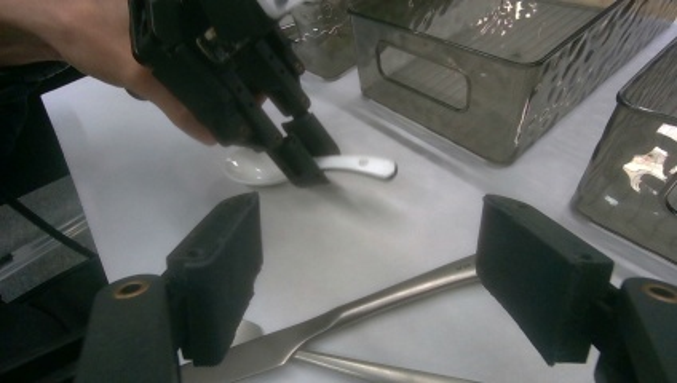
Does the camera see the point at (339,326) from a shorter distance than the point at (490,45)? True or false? true
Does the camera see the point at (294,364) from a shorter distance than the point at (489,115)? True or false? true
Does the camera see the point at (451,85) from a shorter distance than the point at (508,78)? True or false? false
